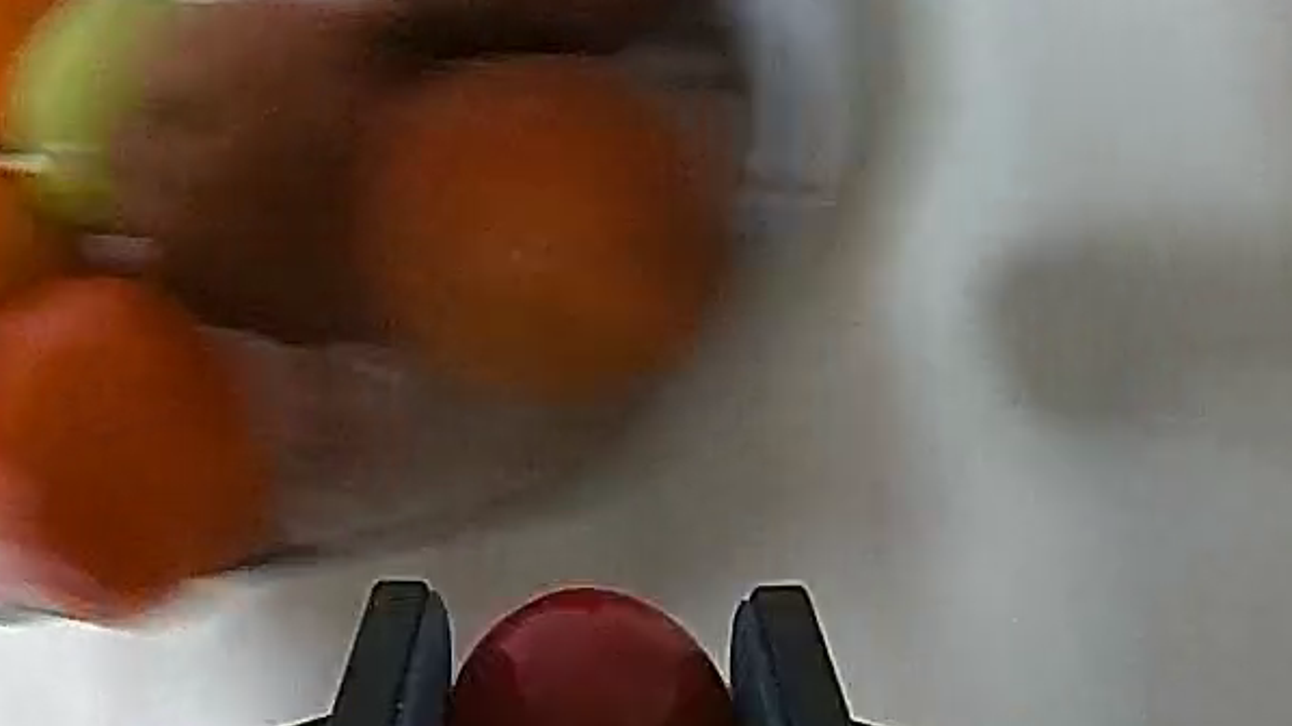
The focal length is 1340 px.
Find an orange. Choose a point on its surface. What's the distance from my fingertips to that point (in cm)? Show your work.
Where the fingertips would meet: at (597, 651), depth ≈ 12.9 cm
Orange: at (541, 206), depth ≈ 17.7 cm
Forward = object depth − fingertip depth = 17.7 − 12.9 = 4.8 cm
Right of the fingertips ≈ -0.7 cm
Down from the fingertips ≈ -4.7 cm
Straight-line distance = √(forward² + right² + down²) = √(4.8² + (-0.7)² + (-4.7)²) = 6.8 cm
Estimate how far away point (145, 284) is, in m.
0.224
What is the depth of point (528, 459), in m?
0.241
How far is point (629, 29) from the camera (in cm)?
20.5
